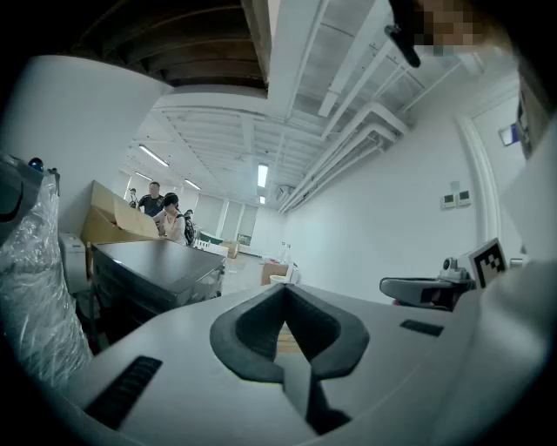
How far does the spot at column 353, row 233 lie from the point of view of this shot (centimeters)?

It's roughly 149.3 centimeters from the lens.

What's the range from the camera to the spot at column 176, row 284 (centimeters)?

34.1 centimeters, roughly.

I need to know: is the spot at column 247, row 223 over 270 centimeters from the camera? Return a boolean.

true

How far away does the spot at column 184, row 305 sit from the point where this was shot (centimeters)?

Looks like 32.3 centimeters.

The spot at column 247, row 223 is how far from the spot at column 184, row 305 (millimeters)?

Estimated: 5063 millimeters.

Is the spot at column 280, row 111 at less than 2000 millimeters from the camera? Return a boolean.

true

